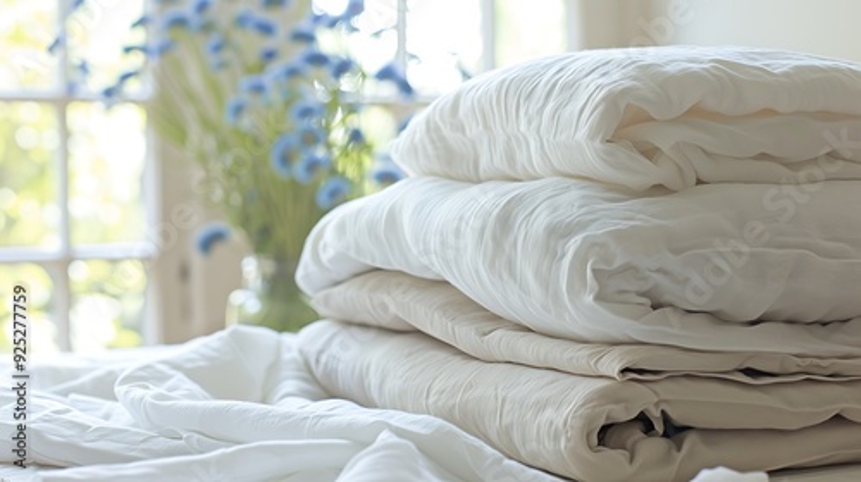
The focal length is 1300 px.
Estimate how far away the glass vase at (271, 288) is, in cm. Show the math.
Edges: (226, 315), (317, 315)
True size ≈ 12.7 cm
Size in pixels = 317 − 226 = 91 px
Distance from the camera = focal length × true size ÷ size in pixels = 1300 × 12.7 ÷ 91 = 181.4 cm
